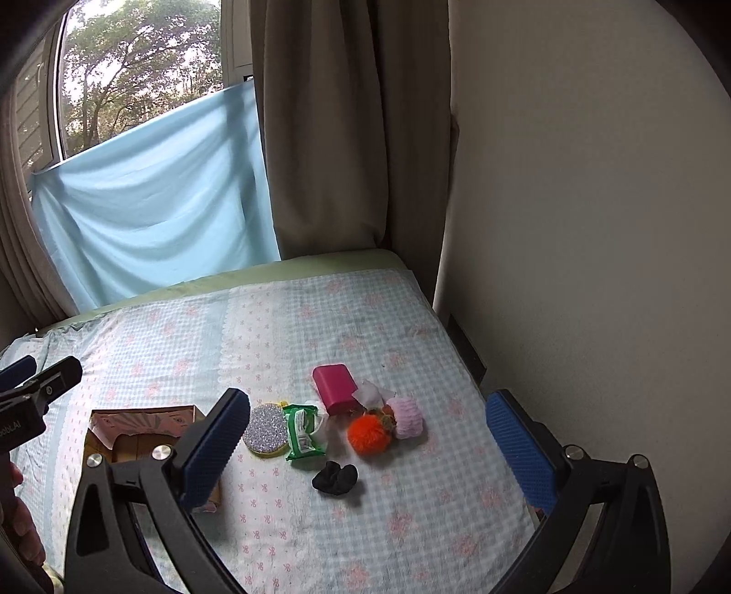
Which one is more distant from the lens: the pink scrunchie seen at (x=406, y=416) or the black scrunchie seen at (x=336, y=477)? the pink scrunchie
Quick sanity check: the magenta block seen at (x=336, y=388) more than 68cm out from the camera? no
How much is the distance from the black scrunchie seen at (x=336, y=477) to the pink scrunchie seen at (x=406, y=416) (centimetres)? 16.3cm
Depth of the wall seen at (x=594, y=228) from the viewer (centimetres)? 34.5cm
Could you estimate how far the spot at pixel (x=283, y=533) is from the camera (centimetres)? 34.4cm
Can you tell how far the orange pompom seen at (x=369, y=434) is from the camera (centimetres)? 43.5cm
How far does the camera sit from the green wipes pack seen at (x=304, y=432) (centimetres)? 43.8cm
Work out whether the spot at pixel (x=451, y=516) or the spot at pixel (x=373, y=146) is the more distant one. the spot at pixel (x=373, y=146)
